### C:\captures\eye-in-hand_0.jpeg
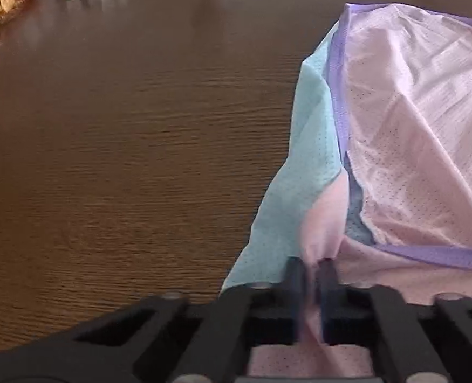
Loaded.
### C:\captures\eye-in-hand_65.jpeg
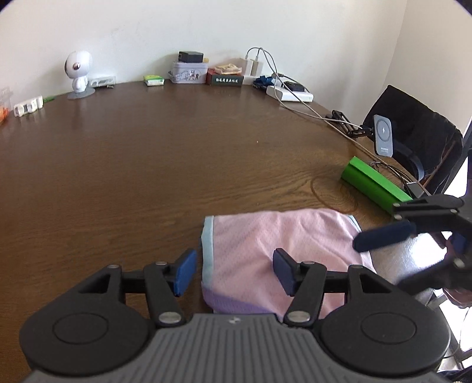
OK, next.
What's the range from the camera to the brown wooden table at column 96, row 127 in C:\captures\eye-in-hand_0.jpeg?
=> 264 mm
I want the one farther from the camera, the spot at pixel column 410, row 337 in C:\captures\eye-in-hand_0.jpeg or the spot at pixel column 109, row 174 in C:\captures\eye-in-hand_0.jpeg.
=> The spot at pixel column 109, row 174 in C:\captures\eye-in-hand_0.jpeg
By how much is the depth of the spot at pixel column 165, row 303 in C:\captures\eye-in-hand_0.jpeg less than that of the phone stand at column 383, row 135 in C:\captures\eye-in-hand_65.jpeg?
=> 299 mm
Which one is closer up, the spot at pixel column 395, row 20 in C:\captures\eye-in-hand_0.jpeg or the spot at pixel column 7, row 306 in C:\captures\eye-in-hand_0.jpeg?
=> The spot at pixel column 7, row 306 in C:\captures\eye-in-hand_0.jpeg
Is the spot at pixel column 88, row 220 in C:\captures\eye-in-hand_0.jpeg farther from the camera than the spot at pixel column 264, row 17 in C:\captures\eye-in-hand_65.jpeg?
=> No
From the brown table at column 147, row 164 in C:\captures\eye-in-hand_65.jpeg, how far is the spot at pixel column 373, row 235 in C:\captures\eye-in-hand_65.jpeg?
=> 266 mm
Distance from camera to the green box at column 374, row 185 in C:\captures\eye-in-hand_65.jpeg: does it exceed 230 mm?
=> Yes
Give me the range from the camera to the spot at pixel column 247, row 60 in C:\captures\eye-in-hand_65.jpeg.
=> 623 mm
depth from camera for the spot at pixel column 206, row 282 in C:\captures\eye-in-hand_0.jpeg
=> 183 mm
